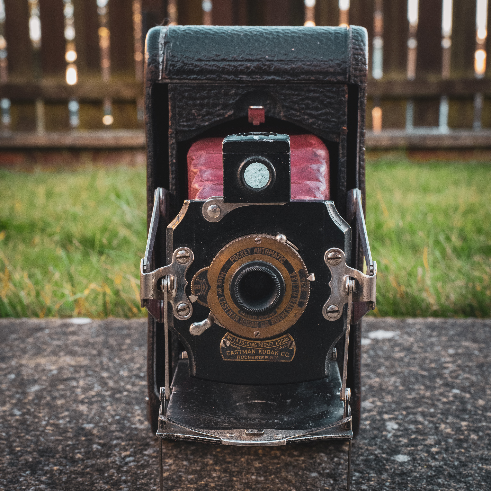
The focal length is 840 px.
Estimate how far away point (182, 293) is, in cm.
34.0
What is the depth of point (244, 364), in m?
0.346
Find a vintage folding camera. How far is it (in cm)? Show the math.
Pixel: (253, 239)
Edge pixels: (250, 30), (257, 442)
Size in pixels = sqrt((257 - 250)**2 + (442 - 30)**2) = 412 px
Real size ~ 17.0 cm
Distance = focal length * real size / size in pixels = 840 * 17.0 / 412 = 34.7 cm
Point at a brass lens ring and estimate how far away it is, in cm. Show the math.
Pixel: (261, 299)
Edge pixels: (191, 286), (309, 287)
Size in pixels = sqrt((309 - 191)**2 + (287 - 286)**2) = 118 px
Real size ~ 4.7 cm
Distance = focal length * real size / size in pixels = 840 * 4.7 / 118 = 33.5 cm
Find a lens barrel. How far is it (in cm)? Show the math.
Pixel: (257, 287)
Edge pixels: (231, 295), (283, 279)
Size in pixels = sqrt((283 - 231)**2 + (295 - 279)**2) = 54 px
Real size ~ 2.2 cm
Distance = focal length * real size / size in pixels = 840 * 2.2 / 54 = 34.2 cm
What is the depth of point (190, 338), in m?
0.345
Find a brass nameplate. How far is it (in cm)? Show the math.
Pixel: (257, 349)
Edge pixels: (220, 348), (294, 350)
Size in pixels = sqrt((294 - 220)**2 + (350 - 348)**2) = 74 px
Real size ~ 3.1 cm
Distance = focal length * real size / size in pixels = 840 * 3.1 / 74 = 35.2 cm
